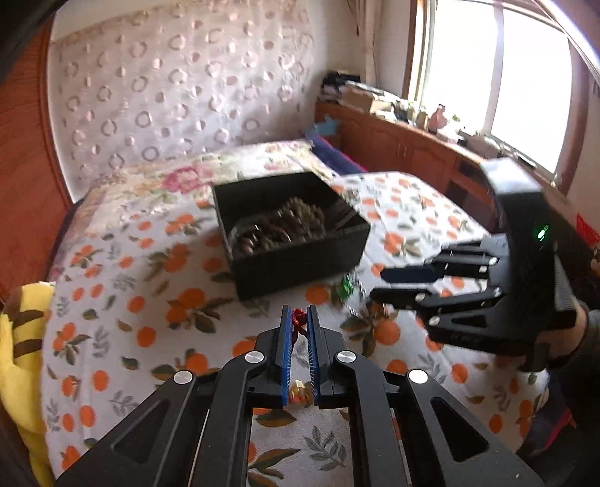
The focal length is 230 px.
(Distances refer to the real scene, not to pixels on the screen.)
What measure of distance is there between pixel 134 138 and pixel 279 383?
7.008 ft

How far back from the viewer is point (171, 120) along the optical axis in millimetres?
1453

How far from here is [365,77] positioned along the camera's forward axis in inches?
62.40

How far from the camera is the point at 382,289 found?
0.187 m

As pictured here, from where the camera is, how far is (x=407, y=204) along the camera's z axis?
356 mm

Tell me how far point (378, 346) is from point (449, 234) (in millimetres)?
239

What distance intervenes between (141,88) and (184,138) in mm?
635

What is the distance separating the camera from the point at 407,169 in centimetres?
136.3

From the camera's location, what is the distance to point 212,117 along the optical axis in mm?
1622

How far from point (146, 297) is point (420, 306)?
9.75 inches

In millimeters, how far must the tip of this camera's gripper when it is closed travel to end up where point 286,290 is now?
85

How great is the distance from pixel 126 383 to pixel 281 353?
0.520 feet

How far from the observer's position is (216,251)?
24.6cm

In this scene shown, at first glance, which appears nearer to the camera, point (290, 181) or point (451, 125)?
point (290, 181)

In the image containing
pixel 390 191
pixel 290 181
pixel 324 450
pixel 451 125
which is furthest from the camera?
pixel 451 125

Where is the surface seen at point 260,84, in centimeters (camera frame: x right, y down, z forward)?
(-34.4, -148.6, 157.9)

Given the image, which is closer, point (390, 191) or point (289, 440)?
point (289, 440)

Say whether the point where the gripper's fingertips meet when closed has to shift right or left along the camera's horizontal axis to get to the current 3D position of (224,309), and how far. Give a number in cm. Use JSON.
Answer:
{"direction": "left", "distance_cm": 6.7}

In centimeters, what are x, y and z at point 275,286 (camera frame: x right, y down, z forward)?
(-2.2, 2.8, 20.3)

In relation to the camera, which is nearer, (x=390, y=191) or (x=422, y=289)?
(x=422, y=289)

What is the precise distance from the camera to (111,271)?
20.9 cm

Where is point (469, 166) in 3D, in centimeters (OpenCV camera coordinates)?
(94.5, -49.5, 95.5)

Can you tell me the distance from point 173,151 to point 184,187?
3.650ft

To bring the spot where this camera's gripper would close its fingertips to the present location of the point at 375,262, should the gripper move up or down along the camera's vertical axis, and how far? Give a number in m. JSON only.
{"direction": "up", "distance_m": 0.027}

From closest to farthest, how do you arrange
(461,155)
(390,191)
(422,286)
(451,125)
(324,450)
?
(324,450), (422,286), (390,191), (461,155), (451,125)

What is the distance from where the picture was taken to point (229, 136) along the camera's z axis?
71.25 inches

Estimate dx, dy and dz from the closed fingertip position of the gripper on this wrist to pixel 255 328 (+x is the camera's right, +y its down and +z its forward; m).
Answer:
(-0.036, 0.027, 0.053)
